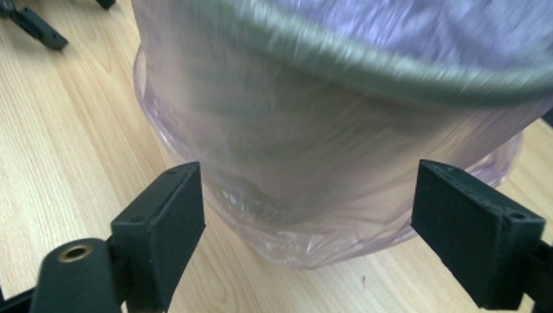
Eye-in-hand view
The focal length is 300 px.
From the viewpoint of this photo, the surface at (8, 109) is 26 centimeters away.
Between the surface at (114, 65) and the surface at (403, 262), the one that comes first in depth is the surface at (403, 262).
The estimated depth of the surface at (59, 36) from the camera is 28 centimeters.
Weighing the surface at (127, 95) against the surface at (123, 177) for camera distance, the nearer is the surface at (123, 177).
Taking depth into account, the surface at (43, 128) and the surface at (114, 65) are 9 centimeters apart.
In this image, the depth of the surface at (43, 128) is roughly 26 centimeters.
